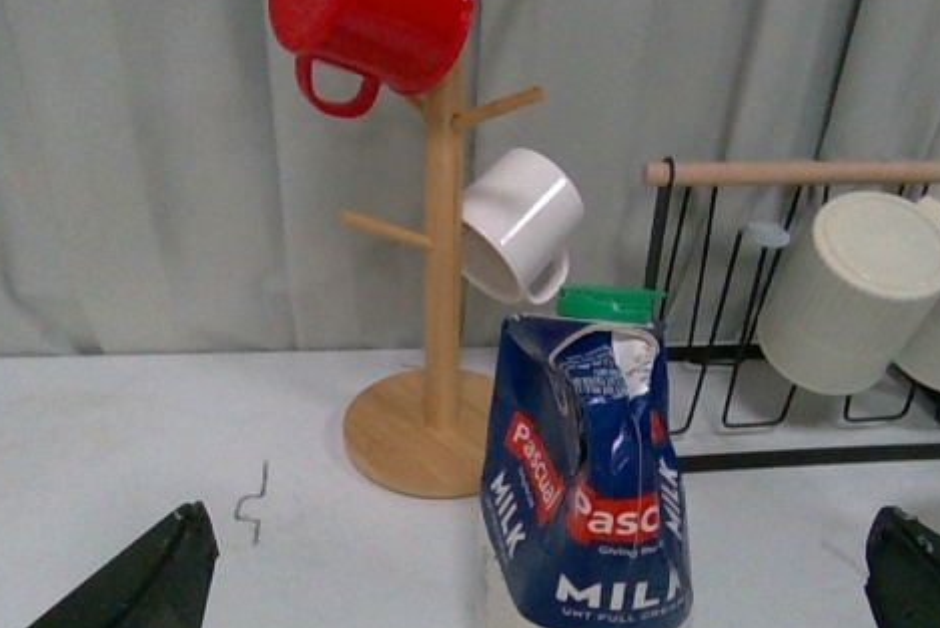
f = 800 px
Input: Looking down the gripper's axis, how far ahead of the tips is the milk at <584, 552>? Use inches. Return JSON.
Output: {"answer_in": 3.8}
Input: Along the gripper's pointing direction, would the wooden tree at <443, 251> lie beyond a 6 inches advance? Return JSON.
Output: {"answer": true}
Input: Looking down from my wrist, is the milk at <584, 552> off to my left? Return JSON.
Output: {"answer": false}
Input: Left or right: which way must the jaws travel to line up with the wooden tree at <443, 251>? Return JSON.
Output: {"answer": "left"}
